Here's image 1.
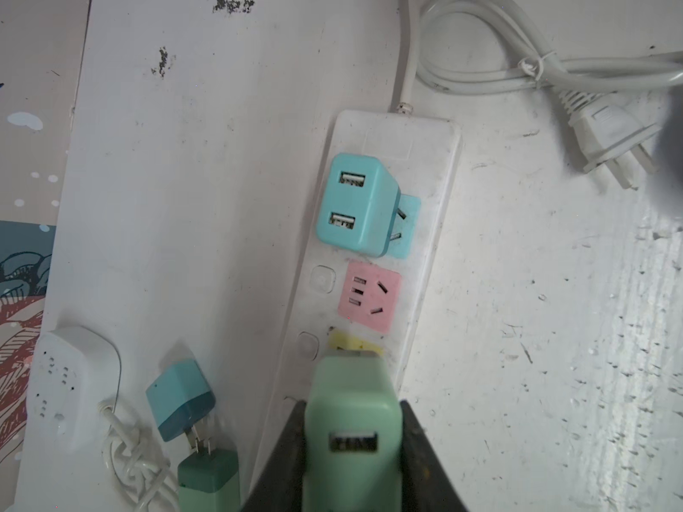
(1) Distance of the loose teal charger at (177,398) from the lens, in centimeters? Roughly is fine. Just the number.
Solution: 24
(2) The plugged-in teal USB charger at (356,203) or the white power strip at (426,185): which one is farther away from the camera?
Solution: white power strip
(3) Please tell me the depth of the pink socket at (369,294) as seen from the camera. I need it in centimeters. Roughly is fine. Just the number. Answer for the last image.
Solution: 17
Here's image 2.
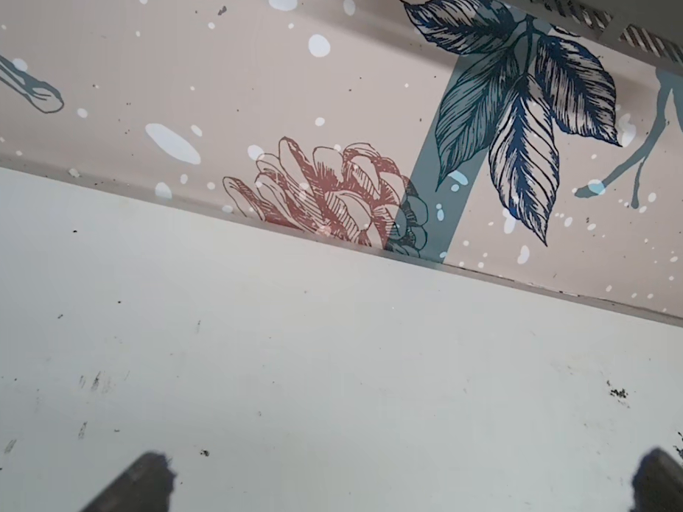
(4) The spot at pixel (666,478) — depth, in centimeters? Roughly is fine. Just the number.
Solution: 8
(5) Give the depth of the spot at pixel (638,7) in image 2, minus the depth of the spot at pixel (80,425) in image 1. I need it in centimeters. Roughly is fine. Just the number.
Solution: 5
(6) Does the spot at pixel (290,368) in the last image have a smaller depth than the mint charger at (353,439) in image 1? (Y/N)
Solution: N
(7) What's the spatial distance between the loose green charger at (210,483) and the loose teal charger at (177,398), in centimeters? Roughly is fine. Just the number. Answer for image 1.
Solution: 6
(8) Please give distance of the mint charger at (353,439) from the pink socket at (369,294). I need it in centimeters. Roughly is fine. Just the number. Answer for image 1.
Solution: 10
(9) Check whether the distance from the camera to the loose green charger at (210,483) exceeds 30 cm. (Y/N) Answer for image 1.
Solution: N
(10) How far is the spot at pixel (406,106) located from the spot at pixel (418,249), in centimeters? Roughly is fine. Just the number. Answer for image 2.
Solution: 19
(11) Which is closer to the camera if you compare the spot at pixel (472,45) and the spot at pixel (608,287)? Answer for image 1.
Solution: spot at pixel (608,287)
